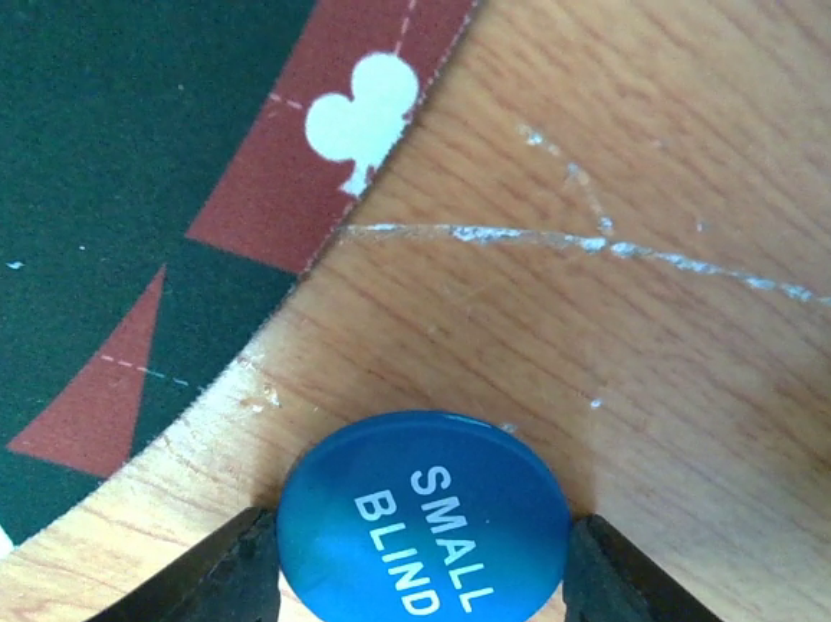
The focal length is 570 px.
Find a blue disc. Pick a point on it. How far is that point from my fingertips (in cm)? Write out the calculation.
Where the fingertips would meet: pixel (428, 533), depth ≈ 9.6 cm
Blue disc: pixel (424, 525), depth ≈ 8.7 cm
Ahead = object depth - fingertip depth = 8.7 - 9.6 = -0.9 cm
Right of the fingertips ≈ -0.1 cm
Down from the fingertips ≈ -0.4 cm
Total distance = √(ahead² + right² + down²) = √((-0.9)² + (-0.1)² + (-0.4)²) = 1.0 cm
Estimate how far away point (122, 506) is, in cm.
9.3
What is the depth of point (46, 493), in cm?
9.0
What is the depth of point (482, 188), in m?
0.073
